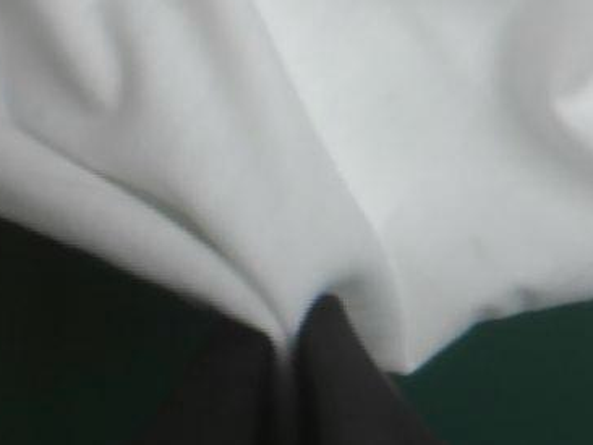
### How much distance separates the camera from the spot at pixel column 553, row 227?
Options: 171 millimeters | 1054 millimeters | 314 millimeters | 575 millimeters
171 millimeters

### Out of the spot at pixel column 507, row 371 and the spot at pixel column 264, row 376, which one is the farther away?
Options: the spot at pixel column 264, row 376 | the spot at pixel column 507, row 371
the spot at pixel column 507, row 371

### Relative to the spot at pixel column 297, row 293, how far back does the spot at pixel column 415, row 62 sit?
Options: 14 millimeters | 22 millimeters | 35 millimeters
35 millimeters

